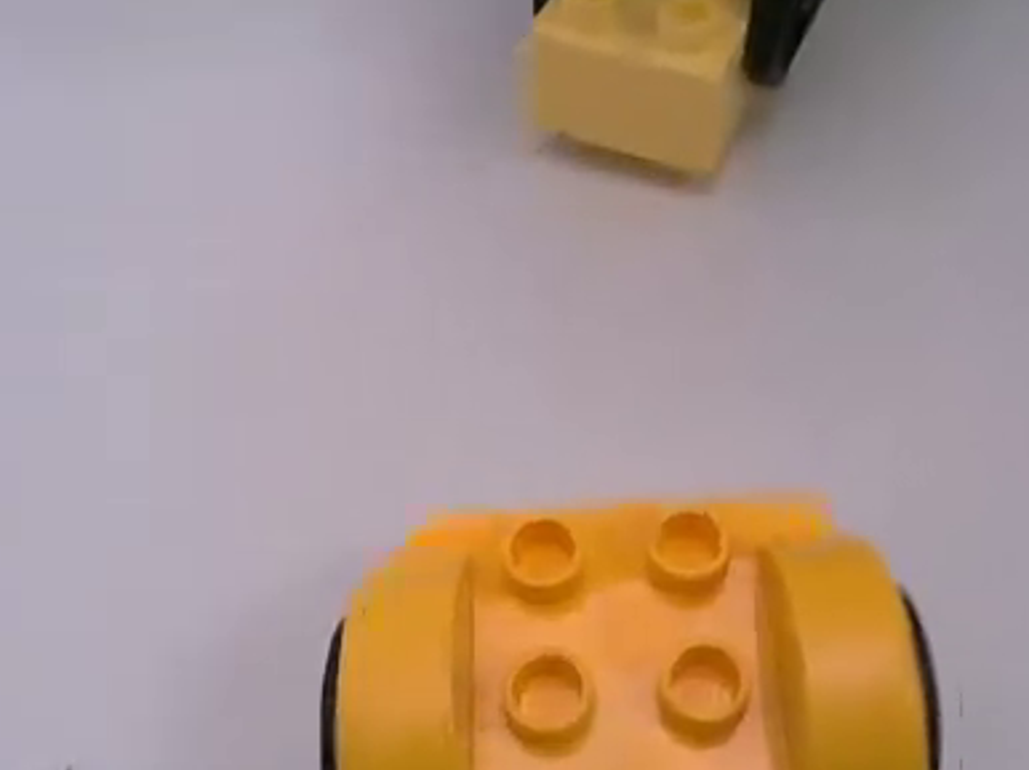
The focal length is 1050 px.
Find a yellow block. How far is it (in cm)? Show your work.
Position in the image: (638, 35)
Opposite edges: (536, 17), (740, 68)
Size in the image = √((740 − 536)² + (68 − 17)²) = 210 px
Real size ≈ 3.3 cm
Depth = focal length × real size / size in the image = 1050 × 3.3 / 210 = 16.5 cm
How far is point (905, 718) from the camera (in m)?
0.097
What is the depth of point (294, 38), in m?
0.201
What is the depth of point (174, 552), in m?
0.142
